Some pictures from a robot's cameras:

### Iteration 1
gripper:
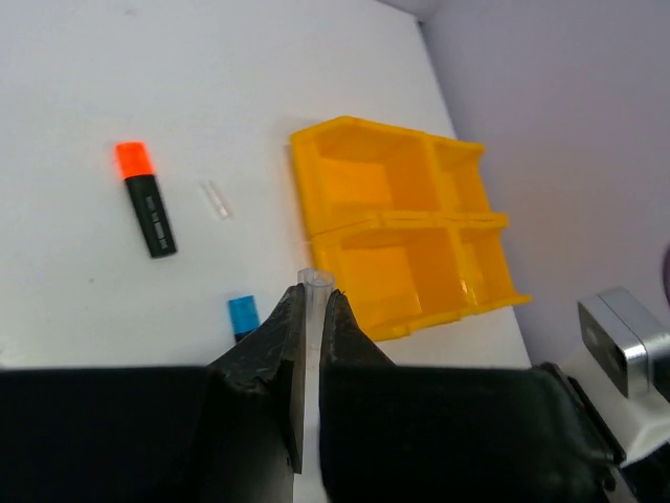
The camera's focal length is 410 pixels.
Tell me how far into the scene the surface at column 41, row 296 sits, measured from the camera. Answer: around 30.2 centimetres
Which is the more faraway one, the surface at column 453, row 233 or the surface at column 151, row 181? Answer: the surface at column 453, row 233
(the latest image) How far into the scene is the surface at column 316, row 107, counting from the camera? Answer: around 53.6 centimetres

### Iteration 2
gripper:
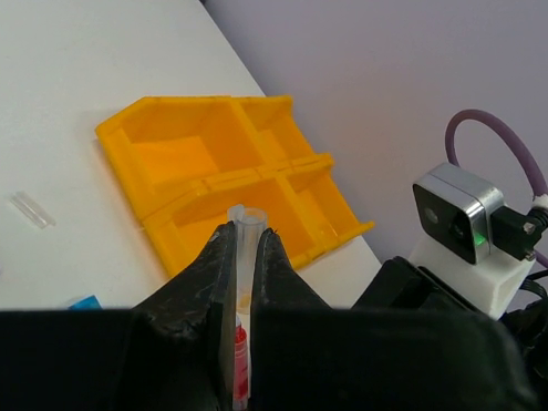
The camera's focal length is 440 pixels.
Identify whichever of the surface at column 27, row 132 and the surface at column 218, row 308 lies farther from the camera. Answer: the surface at column 27, row 132
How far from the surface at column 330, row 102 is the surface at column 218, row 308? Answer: around 72.9 centimetres
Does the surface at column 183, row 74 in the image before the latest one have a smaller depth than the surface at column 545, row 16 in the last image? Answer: yes
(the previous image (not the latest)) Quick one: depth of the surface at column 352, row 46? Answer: around 62.0 centimetres

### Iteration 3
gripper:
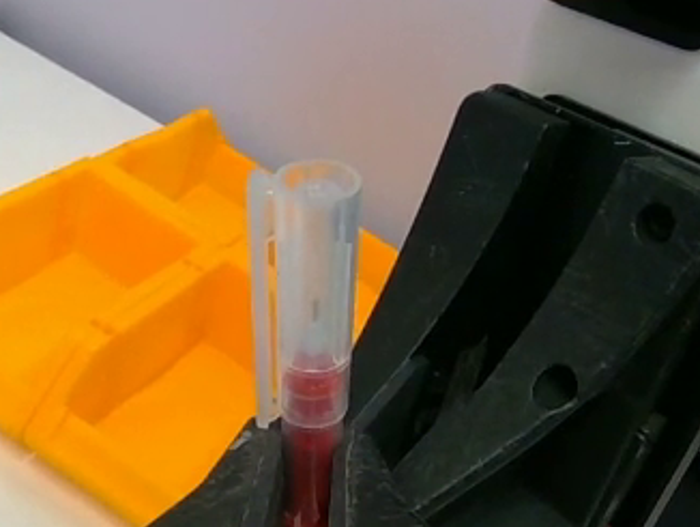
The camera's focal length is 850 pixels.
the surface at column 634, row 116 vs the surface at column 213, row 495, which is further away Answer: the surface at column 634, row 116
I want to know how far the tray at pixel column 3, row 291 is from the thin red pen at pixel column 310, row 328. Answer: around 50.1 centimetres
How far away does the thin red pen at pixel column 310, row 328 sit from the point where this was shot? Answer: around 12.1 centimetres

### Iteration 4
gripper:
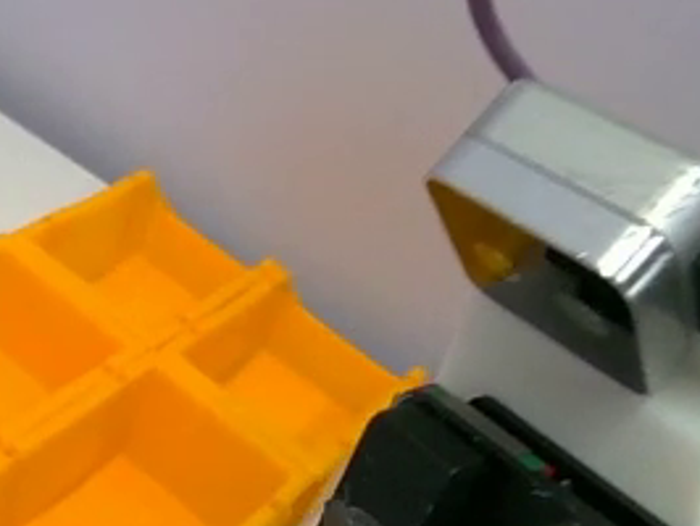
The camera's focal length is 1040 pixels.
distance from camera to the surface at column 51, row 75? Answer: around 86.5 centimetres
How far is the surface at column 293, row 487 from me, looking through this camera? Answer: around 54.5 centimetres
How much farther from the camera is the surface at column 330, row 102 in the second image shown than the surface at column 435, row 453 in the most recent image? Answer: 59.1 centimetres

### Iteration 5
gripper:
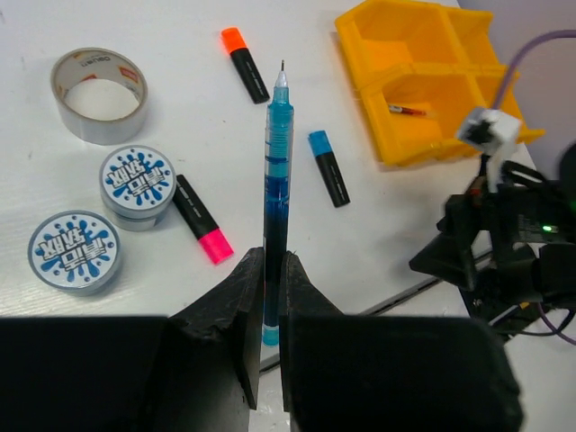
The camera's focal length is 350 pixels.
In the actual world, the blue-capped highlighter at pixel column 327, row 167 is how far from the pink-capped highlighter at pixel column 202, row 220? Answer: around 18.1 centimetres
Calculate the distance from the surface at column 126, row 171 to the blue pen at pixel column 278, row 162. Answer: around 22.8 centimetres
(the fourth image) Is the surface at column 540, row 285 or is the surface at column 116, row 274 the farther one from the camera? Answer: the surface at column 116, row 274
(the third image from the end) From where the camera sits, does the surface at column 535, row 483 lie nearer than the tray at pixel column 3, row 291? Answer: yes
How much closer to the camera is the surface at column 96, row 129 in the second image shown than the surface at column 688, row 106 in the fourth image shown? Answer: 21.5 centimetres
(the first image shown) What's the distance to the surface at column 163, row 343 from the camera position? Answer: around 34.5 centimetres
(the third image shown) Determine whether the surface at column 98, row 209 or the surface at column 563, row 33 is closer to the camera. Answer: the surface at column 563, row 33
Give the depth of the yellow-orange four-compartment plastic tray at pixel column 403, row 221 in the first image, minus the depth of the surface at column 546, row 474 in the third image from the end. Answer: 28.4 centimetres
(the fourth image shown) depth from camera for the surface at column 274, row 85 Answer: around 79.0 centimetres
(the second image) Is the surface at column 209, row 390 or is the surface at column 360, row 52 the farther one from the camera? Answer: the surface at column 360, row 52
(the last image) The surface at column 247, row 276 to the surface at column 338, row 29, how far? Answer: around 52.2 centimetres
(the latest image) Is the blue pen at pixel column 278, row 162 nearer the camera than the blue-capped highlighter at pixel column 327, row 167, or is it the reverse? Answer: the blue pen
